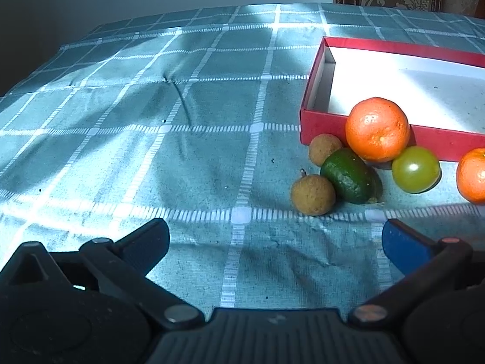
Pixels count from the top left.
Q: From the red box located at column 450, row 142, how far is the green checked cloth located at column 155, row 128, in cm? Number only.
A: 27
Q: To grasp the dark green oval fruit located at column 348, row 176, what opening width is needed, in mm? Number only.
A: 28
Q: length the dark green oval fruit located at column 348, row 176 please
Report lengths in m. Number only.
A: 0.04
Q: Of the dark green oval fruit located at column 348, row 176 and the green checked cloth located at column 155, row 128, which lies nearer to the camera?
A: dark green oval fruit
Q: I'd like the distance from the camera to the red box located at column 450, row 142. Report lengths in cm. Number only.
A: 23
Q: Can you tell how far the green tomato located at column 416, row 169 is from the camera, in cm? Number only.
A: 21
